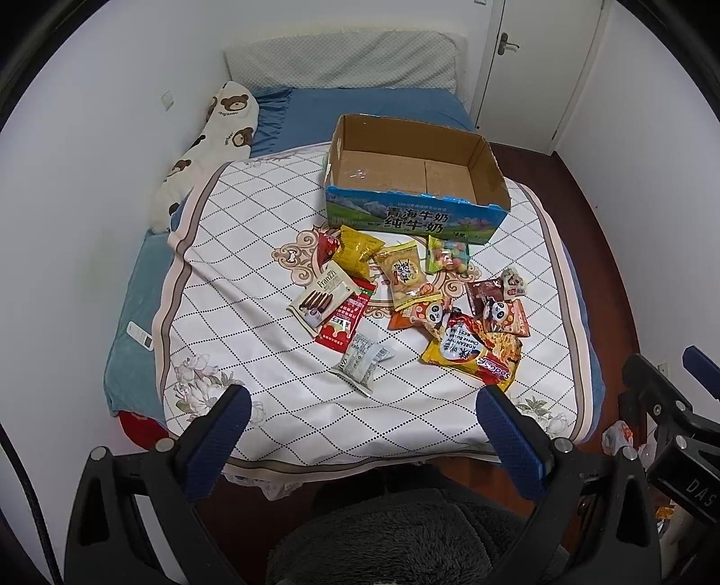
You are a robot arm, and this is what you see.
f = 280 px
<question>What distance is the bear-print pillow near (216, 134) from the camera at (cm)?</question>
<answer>about 104.5 cm</answer>
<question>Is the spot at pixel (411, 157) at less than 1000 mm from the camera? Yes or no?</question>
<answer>yes</answer>
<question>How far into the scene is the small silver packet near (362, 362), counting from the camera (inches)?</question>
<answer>about 16.4 in</answer>
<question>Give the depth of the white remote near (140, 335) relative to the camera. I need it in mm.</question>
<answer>about 692 mm</answer>
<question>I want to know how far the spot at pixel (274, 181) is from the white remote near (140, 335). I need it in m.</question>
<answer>about 0.688 m</answer>
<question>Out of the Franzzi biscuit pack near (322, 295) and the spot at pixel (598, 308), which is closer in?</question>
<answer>the Franzzi biscuit pack near (322, 295)</answer>
